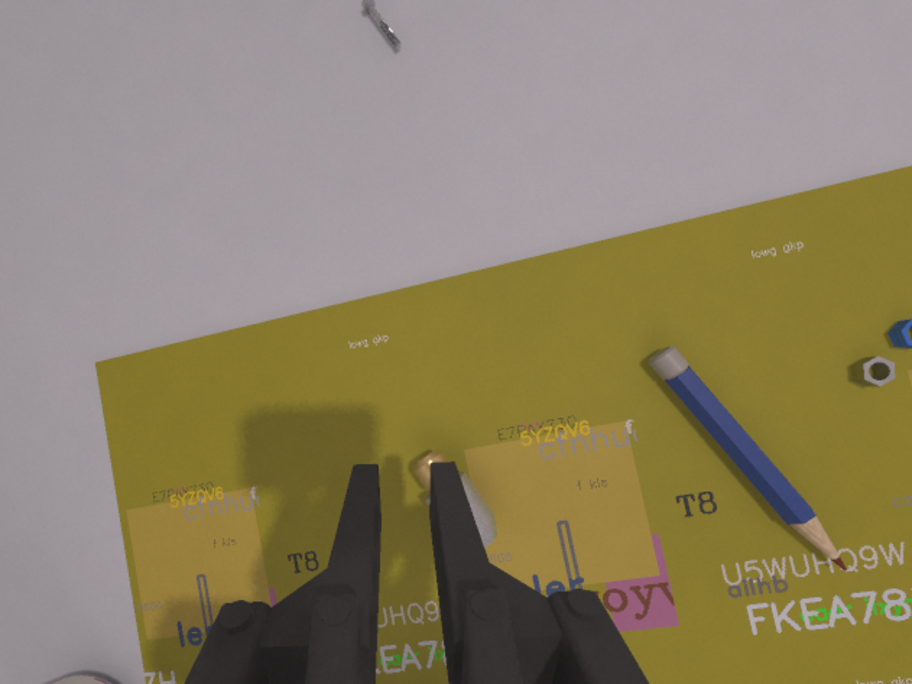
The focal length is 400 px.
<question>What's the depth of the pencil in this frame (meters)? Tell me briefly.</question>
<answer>It's about 0.147 meters away.</answer>
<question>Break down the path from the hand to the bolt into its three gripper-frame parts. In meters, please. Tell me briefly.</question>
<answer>Move the gripper 0.011 meters to the left, 0.144 meters up and 0.154 meters forward.</answer>
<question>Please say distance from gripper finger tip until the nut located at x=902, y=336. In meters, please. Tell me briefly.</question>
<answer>My estimate: 0.190 meters.</answer>
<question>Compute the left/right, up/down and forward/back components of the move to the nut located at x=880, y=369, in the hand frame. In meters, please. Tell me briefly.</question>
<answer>0.177 meters to the right, 0.012 meters up and 0.051 meters forward in the hand's frame.</answer>
